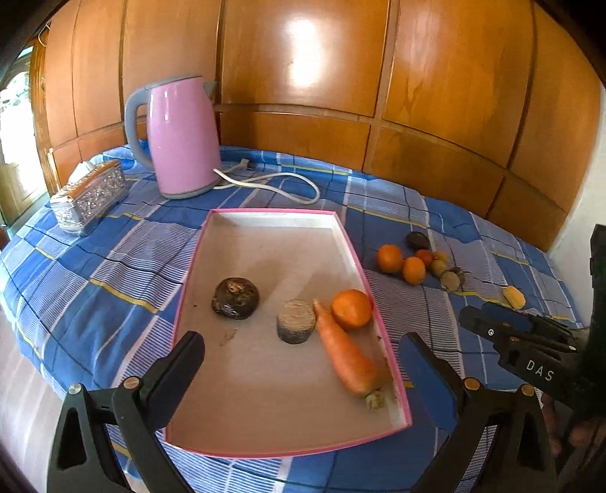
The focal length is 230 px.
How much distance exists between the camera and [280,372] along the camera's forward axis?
191 mm

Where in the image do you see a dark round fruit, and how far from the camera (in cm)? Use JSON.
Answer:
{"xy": [236, 298], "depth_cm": 21.8}

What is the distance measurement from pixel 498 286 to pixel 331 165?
1.477 feet

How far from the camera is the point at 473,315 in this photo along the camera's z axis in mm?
145

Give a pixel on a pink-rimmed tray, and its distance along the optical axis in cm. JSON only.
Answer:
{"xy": [288, 224], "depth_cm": 34.7}

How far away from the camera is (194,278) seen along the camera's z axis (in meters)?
0.237

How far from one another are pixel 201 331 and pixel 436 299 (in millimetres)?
298

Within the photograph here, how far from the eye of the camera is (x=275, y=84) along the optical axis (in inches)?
16.21

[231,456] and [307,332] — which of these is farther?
[307,332]

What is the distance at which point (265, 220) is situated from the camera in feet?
1.116

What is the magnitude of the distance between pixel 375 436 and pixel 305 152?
1.816 ft

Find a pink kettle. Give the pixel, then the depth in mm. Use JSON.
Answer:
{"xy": [178, 137], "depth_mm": 330}

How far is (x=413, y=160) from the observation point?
47.0 cm

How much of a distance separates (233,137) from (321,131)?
222mm

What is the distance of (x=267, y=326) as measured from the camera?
22.6 centimetres

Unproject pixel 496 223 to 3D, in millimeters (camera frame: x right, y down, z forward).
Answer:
(583, -121, 502)

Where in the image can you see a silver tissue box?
(89, 197)

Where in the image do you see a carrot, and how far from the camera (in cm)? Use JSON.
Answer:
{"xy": [347, 355], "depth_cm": 18.5}

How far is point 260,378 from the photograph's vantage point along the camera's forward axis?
185 millimetres

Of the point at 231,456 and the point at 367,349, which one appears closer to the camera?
the point at 231,456

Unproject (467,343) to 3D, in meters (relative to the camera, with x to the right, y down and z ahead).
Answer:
(0.212, 0.100, 0.227)

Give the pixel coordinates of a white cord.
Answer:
(278, 190)

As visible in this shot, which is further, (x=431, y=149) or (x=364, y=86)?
(x=431, y=149)
